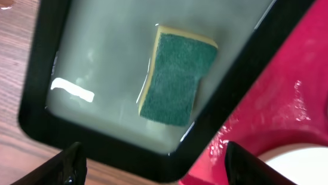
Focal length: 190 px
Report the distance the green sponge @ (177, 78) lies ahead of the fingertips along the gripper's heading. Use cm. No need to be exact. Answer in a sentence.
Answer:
The gripper's remaining advance to be level with the green sponge @ (177, 78) is 9 centimeters.
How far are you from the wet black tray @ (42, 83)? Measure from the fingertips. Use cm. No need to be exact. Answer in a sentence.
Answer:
Distance from the claw tips to the wet black tray @ (42, 83) is estimated at 16 centimeters.
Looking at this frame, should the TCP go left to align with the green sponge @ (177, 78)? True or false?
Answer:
false
